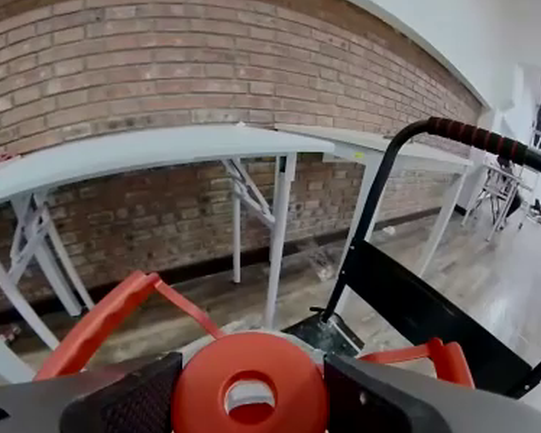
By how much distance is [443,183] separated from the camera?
2162mm

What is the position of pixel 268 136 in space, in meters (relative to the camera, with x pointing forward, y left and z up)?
(0.473, 0.003, 0.174)

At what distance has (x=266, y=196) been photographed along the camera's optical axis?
109.2 cm

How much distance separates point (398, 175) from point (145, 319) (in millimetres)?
1958

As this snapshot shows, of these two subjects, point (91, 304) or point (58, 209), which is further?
point (91, 304)

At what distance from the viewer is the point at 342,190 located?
135.7cm

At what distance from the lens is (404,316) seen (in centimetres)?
40.9

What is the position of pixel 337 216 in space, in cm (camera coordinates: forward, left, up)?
(143.1, -44.4, 0.5)

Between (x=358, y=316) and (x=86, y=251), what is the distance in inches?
50.24

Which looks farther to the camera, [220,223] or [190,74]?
[220,223]

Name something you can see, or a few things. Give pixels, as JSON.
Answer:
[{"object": "red cap", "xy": [250, 406]}, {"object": "brick wall", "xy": [139, 41]}, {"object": "red carry handle", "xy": [103, 316]}]

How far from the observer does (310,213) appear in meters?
1.300

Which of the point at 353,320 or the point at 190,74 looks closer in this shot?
the point at 190,74

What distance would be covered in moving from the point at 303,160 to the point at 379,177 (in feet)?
2.236

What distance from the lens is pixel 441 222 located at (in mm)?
1022

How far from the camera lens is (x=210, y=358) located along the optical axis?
74mm

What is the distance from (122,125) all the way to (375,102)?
1.320 m

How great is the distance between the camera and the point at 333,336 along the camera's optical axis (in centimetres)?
62.2
